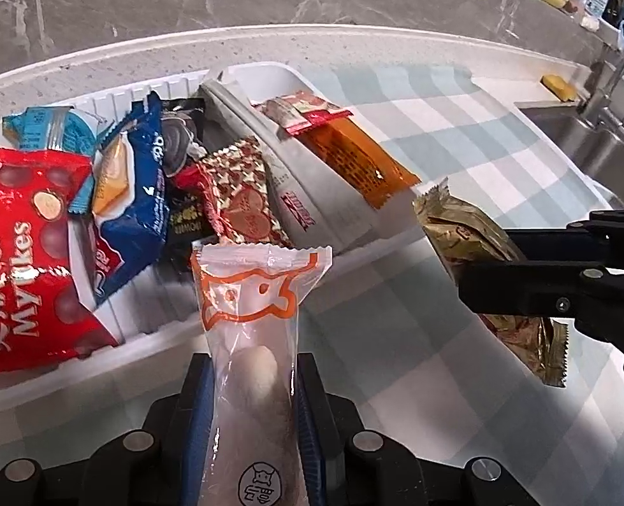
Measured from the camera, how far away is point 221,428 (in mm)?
94

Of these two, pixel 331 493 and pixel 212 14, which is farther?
pixel 212 14

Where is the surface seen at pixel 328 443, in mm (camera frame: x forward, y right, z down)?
(76, 5, 40)

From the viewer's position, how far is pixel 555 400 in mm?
256

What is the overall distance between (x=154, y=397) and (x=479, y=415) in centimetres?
20.4

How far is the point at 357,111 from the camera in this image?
0.410 metres

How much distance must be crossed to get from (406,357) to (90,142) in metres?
0.267

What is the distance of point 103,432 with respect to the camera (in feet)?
0.541

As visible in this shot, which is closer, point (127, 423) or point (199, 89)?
point (127, 423)

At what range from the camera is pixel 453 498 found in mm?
66

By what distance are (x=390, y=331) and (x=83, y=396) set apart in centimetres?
19.0

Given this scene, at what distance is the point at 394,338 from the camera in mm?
249

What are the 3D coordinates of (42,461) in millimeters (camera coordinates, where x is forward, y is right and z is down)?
(144, -133, 106)

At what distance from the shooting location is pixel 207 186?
0.679 feet

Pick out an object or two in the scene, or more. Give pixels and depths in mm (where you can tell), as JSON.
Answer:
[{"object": "gold packet", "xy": [461, 235]}, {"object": "orange packet", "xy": [352, 158], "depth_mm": 283}, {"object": "faucet", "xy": [604, 93]}, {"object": "white two-part tray", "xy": [148, 312], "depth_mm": 212}]

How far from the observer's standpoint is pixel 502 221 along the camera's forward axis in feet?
1.192

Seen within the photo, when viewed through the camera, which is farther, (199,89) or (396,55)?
(396,55)

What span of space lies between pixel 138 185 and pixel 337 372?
16.4cm
